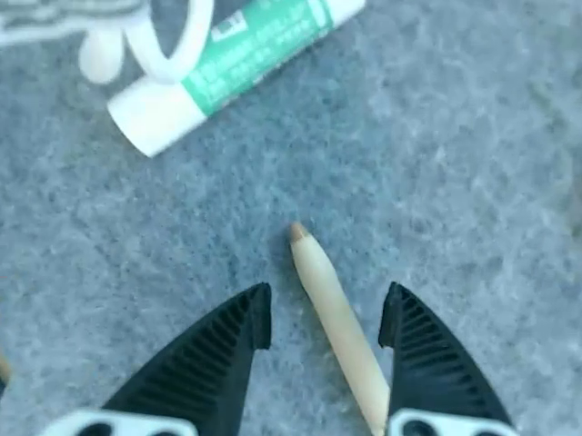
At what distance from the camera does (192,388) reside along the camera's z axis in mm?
85

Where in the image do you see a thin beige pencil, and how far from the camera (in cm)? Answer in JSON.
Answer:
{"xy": [335, 313], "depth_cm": 12.7}

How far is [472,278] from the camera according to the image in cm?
13.0

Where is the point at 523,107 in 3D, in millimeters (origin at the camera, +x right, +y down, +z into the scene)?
(70, -35, 131)

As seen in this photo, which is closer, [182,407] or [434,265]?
[182,407]

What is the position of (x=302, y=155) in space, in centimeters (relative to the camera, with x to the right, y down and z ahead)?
(0.0, -2.0, 13.0)

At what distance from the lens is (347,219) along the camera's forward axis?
0.130m

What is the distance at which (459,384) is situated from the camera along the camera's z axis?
0.085 metres

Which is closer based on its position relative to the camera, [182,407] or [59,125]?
[182,407]

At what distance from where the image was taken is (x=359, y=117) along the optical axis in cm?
13.0

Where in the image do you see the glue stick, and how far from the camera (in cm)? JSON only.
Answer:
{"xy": [237, 68], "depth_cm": 11.4}

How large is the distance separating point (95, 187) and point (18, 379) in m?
0.065

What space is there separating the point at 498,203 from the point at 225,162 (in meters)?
0.088

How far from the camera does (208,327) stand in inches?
4.05

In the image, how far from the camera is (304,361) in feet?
0.426

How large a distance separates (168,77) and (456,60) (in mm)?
88

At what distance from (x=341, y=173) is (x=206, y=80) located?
0.160 ft

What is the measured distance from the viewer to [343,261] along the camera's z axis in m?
0.130
